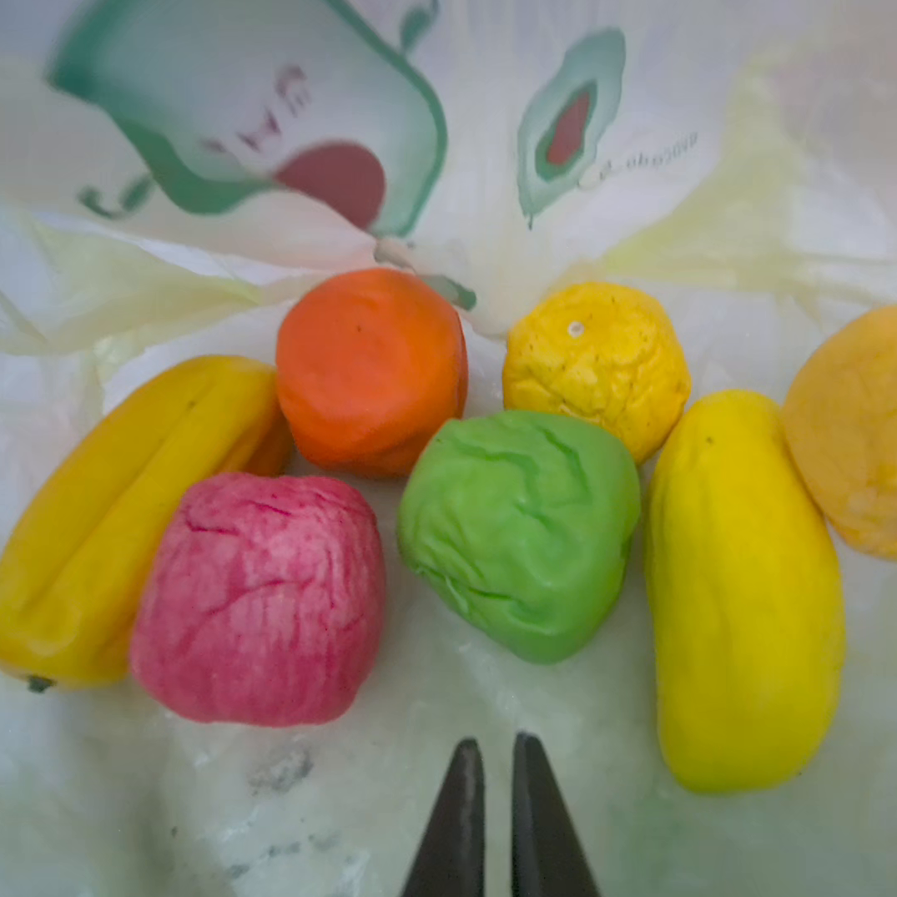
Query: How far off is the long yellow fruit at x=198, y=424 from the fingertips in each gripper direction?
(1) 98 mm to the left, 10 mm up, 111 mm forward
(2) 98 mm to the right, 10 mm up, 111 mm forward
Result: 1
